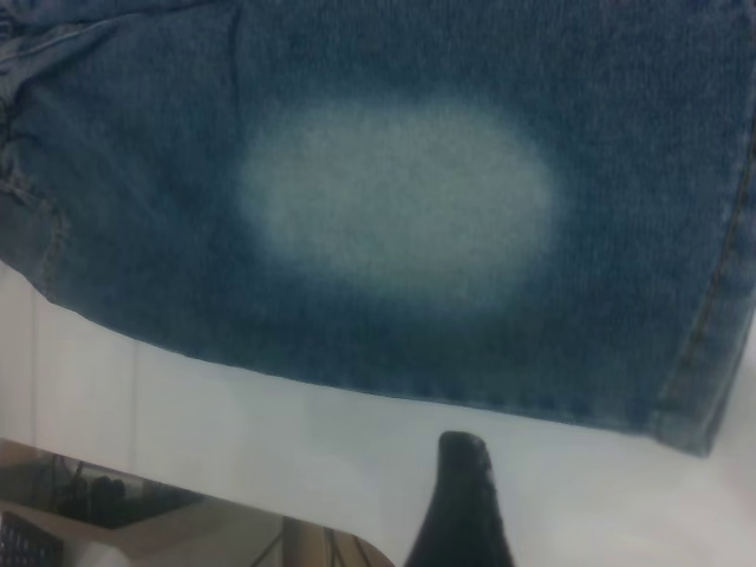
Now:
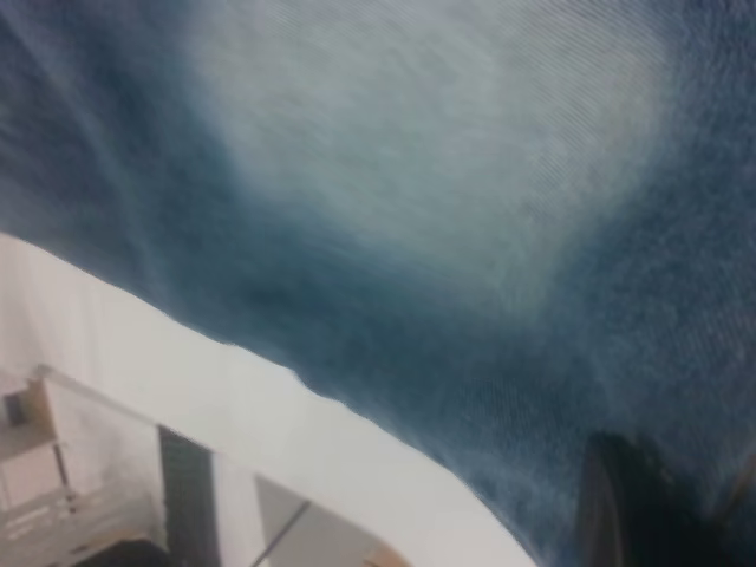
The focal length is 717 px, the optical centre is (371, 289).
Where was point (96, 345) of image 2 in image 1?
[58, 404]
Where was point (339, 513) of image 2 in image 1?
[314, 523]
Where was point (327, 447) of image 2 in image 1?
[311, 466]
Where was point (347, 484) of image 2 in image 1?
[326, 496]
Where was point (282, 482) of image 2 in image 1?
[259, 505]
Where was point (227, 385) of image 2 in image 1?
[214, 425]
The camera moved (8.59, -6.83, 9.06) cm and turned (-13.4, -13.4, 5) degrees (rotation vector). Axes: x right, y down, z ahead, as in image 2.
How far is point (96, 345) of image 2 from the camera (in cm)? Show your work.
In image 1: (58, 404)
Lens distortion: small
Corrected for the turn = (58, 404) rotated by (13.4, 13.4, -5) degrees = (248, 250)
Parallax in x = 248 - 96 = 152 px
Pixels from centre = 248 - 371 = -123 px
Depth = (focal length × move right - pixels from centre × move ahead) / parallax = (717 × 8.59 - (-123) × 9.06) / 152 = (6159.03 - (-1114.38)) / 152 = 7273.41 / 152 = 47.9 cm
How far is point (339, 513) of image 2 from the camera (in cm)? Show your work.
In image 1: (314, 523)
Lens distortion: small
Corrected for the turn = (314, 523) rotated by (13.4, 13.4, -5) degrees = (495, 345)
Parallax in y = 345 - 513 = -168 px
Pixels from centre = 345 - 289 = 56 px
Depth = (focal length × move down - pixels from centre × move ahead) / parallax = (717 × (-6.83) - 56 × 9.06) / (-168) = (-4897.11 - 507.36) / (-168) = -5404.47 / (-168) = 32.2 cm
